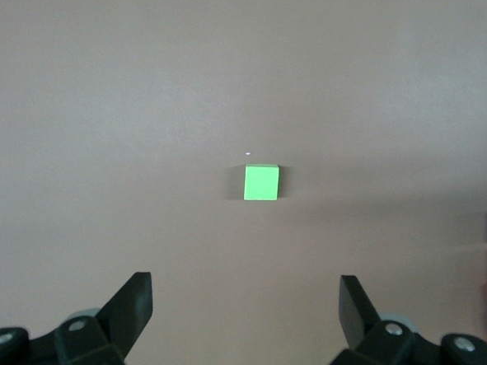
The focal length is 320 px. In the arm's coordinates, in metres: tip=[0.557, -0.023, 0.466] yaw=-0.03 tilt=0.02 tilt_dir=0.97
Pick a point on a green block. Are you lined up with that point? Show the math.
Green block: pixel (260, 175)
Spot straight below the gripper: (258, 189)
Offset right in the picture ≈ 0.004 m
Offset up in the picture ≈ 0.024 m
Picture right, in the arm's axes = (cos(yaw), sin(yaw)) = (cos(-0.03), sin(-0.03)) = (1.000, -0.030)
Picture up, in the arm's axes = (-sin(yaw), cos(yaw)) = (0.030, 1.000)
Move = offset right · picture right + offset up · picture up = 0.004 · (1.000, -0.030) + 0.024 · (0.030, 1.000) = (0.005, 0.024) m
Goal = tip + move = (0.557, -0.023) + (0.005, 0.024) = (0.562, 0.001) m
Length of the move = √(0.005² + 0.024²) = 0.025 m
Lined up (within 0.02 m)? 0.025 ≥ 0.02, so no
